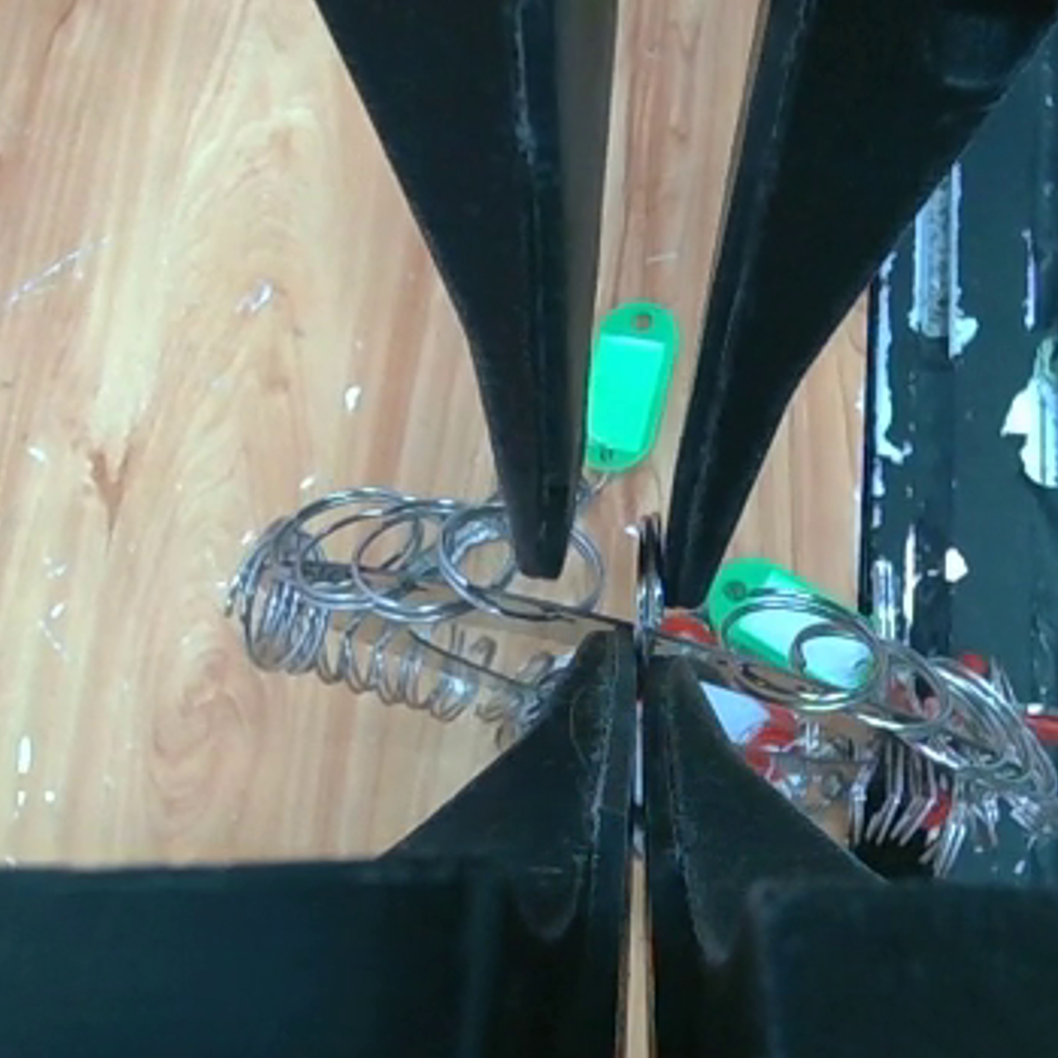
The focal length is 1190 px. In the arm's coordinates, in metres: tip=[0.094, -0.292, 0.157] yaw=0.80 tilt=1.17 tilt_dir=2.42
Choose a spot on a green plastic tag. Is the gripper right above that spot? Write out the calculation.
Green plastic tag: pixel (622, 383)
Going straight down, the gripper lands at: (715, 770)
Offset right in the picture ≈ -0.024 m
Offset up in the picture ≈ 0.099 m
Picture right, in the arm's axes = (cos(yaw), sin(yaw)) = (cos(0.80), sin(0.80)) = (0.697, 0.717)
Picture up, in the arm's axes = (-sin(yaw), cos(yaw)) = (-0.717, 0.697)
Move = offset right · picture right + offset up · picture up = -0.024 · (0.697, 0.717) + 0.099 · (-0.717, 0.697) = (-0.088, 0.052) m
New position = tip + move = (0.094, -0.292) + (-0.088, 0.052) = (0.006, -0.240) m
Length of the move = √((-0.088)² + 0.052²) = 0.102 m
Lined up (within 0.02 m)? 0.102 ≥ 0.02, so no
